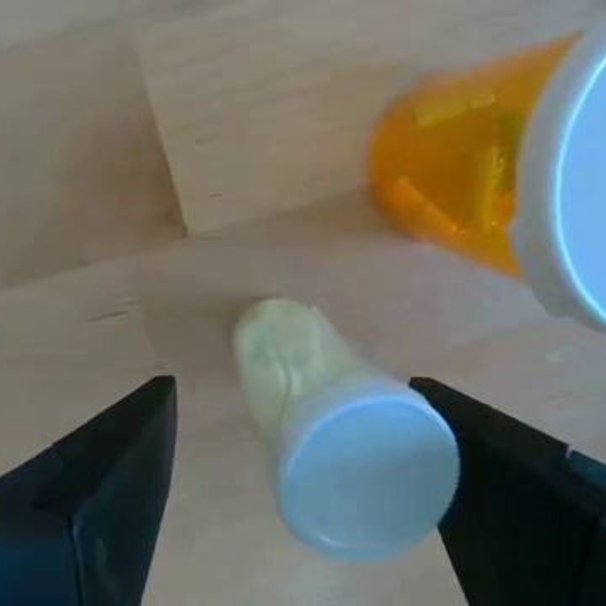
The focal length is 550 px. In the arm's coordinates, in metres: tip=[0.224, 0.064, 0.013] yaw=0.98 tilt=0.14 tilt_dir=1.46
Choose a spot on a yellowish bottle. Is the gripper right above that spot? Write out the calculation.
Yellowish bottle: pixel (337, 428)
Where the gripper would land: (301, 391)
Offset right in the picture ≈ -0.004 m
Offset up in the picture ≈ 0.013 m, after correcting for the viewing angle (in raw pixels, the point is below the landing spot)
Picture right, in the arm's axes = (cos(yaw), sin(yaw)) = (cos(0.98), sin(0.98)) = (0.557, 0.830)
Picture up, in the arm's axes = (-sin(yaw), cos(yaw)) = (-0.830, 0.557)
Move = offset right × picture right + offset up × picture up = -0.004 × (0.557, 0.830) + 0.013 × (-0.830, 0.557) = (-0.013, 0.004) m
Goal = tip + move = (0.224, 0.064) + (-0.013, 0.004) = (0.211, 0.068) m
Distance to move = √((-0.013)² + 0.004²) = 0.014 m
Lined up (within 0.02 m)? 0.014 < 0.02, so yes
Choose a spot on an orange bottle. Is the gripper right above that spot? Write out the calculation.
Orange bottle: pixel (552, 169)
Where the gripper would land: (301, 391)
Offset right in the picture ≈ 0.018 m
Offset up in the picture ≈ 0.046 m
Picture right, in the arm's axes = (cos(yaw), sin(yaw)) = (cos(0.98), sin(0.98)) = (0.557, 0.830)
Picture up, in the arm's axes = (-sin(yaw), cos(yaw)) = (-0.830, 0.557)
Move = offset right × picture right + offset up × picture up = 0.018 × (0.557, 0.830) + 0.046 × (-0.830, 0.557) = (-0.028, 0.041) m
Goal = tip + move = (0.224, 0.064) + (-0.028, 0.041) = (0.196, 0.105) m
Distance to move = √((-0.028)² + 0.041²) = 0.050 m
Lined up (within 0.02 m)? 0.050 ≥ 0.02, so no
